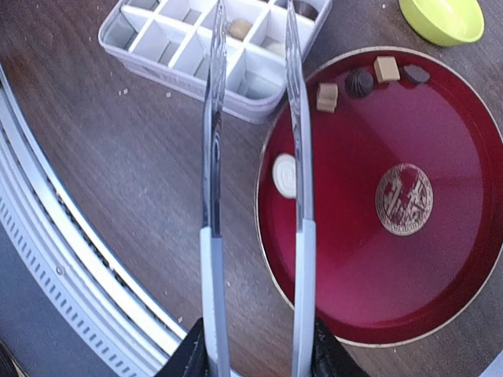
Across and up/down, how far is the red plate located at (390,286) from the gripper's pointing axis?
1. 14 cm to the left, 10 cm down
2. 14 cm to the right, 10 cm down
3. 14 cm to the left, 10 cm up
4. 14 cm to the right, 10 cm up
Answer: 2
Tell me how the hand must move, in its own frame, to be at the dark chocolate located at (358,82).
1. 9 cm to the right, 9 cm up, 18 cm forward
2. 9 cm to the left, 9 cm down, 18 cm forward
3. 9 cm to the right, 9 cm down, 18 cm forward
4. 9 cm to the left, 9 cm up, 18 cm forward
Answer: 1
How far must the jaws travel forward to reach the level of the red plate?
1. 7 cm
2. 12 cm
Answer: 2
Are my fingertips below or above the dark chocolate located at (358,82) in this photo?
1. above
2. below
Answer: 2
